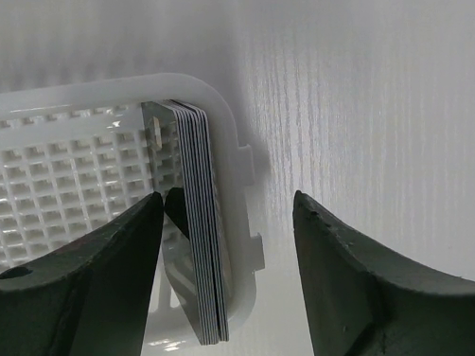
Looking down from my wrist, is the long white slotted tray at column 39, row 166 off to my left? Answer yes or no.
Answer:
Yes
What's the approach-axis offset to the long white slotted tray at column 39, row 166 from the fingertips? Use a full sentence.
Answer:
Depth-wise, along the approach, the long white slotted tray at column 39, row 166 lies in front of the fingers by 0.016 m.
